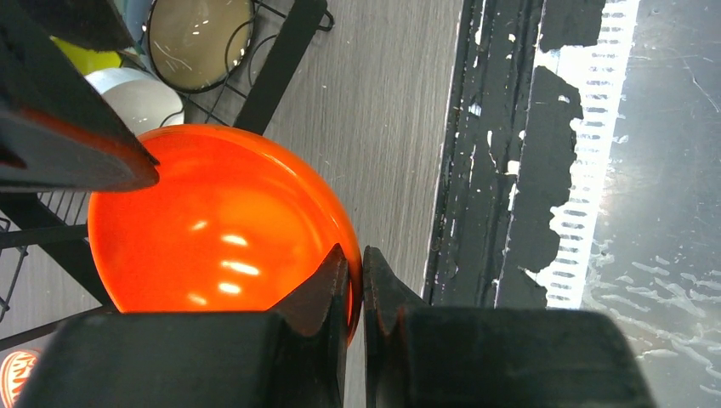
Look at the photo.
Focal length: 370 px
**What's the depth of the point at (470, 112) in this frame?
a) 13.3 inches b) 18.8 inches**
a

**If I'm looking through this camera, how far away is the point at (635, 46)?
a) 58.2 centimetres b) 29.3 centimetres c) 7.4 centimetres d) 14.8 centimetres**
b

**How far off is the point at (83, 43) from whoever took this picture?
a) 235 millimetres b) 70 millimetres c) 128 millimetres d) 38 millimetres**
c

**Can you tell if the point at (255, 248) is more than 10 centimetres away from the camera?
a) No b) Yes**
b

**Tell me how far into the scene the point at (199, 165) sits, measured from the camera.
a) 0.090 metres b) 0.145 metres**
b

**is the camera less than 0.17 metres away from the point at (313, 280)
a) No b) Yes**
b

